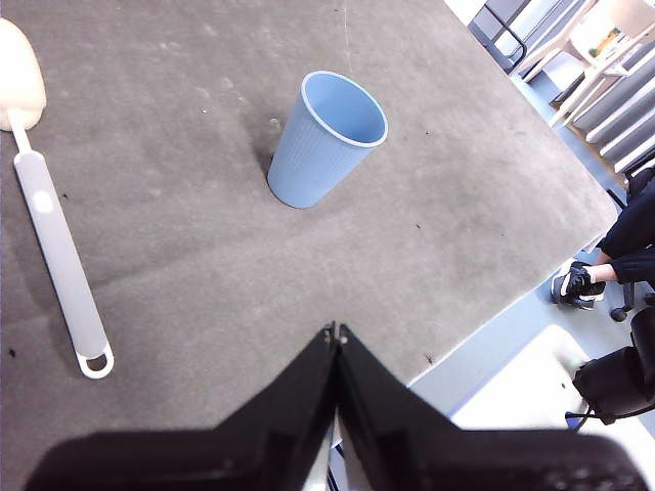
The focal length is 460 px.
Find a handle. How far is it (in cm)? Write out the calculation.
Position in the image: (85, 327)
Opposite edges: (26, 152), (101, 376)
Apparent size = sqrt((101 - 26)**2 + (376 - 152)**2) = 236 px
Physical size ~ 16.3 cm
Distance from the camera = focal length * physical size / apparent size = 460 * 16.3 / 236 = 31.8 cm
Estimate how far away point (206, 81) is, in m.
0.484
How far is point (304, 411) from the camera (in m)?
0.085
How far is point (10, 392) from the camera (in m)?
0.264
